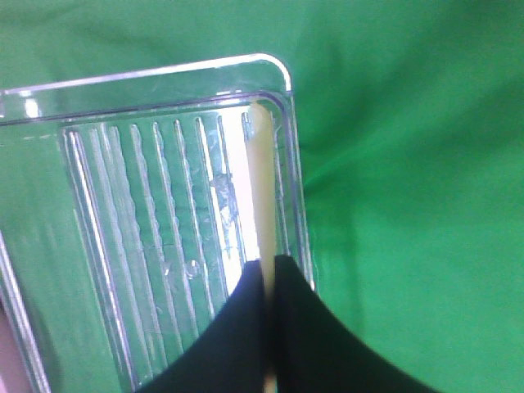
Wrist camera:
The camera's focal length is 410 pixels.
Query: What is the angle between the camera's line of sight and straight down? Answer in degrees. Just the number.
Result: 20
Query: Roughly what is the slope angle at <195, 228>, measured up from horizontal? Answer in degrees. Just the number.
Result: 0
